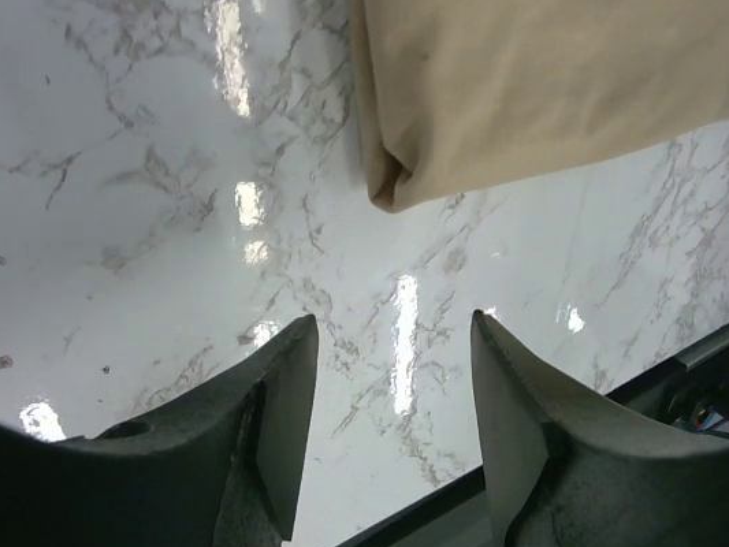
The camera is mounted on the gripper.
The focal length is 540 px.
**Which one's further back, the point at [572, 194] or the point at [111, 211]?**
point at [572, 194]

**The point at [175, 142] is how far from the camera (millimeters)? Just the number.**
150

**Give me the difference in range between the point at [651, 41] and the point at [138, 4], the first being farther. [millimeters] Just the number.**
77

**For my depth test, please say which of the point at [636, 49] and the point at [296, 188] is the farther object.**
point at [636, 49]

